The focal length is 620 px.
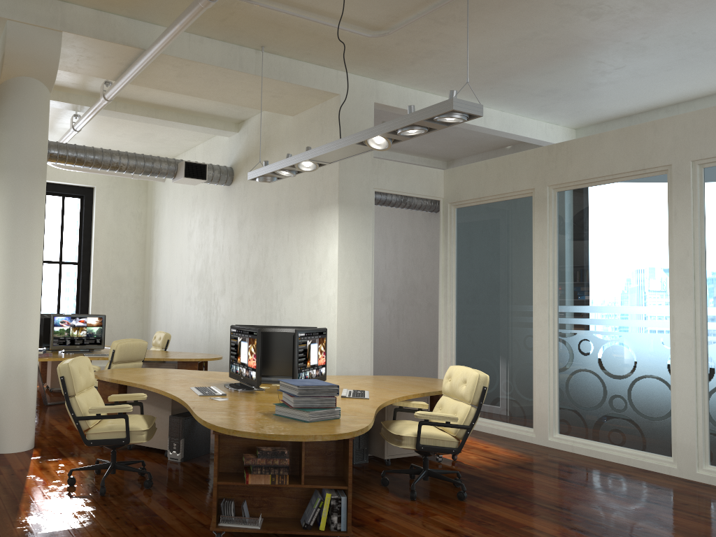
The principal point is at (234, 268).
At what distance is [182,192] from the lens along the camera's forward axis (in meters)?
12.0

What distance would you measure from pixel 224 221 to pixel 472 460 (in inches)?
219

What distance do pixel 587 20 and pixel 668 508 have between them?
4590mm

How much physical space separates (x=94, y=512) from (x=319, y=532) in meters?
1.61

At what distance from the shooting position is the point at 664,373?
19.6 ft

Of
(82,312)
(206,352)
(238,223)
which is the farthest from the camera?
(82,312)

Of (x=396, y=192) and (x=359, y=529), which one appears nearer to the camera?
(x=359, y=529)

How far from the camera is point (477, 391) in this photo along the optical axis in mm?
4888

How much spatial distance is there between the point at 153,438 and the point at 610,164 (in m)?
5.48

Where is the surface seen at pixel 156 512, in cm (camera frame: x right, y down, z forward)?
(-55, 173, 439)

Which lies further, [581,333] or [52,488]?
[581,333]

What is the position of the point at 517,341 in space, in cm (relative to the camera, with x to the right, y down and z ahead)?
(340, 87, 742)

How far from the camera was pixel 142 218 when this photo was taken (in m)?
13.7

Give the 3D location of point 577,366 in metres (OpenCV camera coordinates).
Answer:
(3.74, 1.07, 6.75)

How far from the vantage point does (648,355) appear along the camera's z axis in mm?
6116

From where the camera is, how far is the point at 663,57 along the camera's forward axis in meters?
7.08

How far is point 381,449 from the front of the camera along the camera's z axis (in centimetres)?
589

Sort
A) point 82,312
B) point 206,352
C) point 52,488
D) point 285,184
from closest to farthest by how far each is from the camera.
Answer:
point 52,488, point 285,184, point 206,352, point 82,312

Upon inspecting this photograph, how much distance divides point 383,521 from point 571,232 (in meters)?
4.31

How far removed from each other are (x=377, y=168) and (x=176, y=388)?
413 cm

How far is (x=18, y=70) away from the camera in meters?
6.13

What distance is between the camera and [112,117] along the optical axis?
9403 mm

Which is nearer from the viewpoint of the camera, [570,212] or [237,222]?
[570,212]
